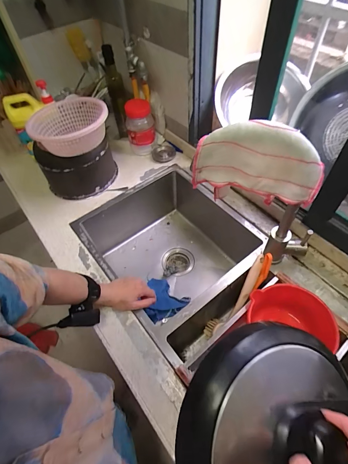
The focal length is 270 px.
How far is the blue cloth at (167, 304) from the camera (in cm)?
81.4
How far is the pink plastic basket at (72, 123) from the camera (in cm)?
72.1
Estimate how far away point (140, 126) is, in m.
0.86
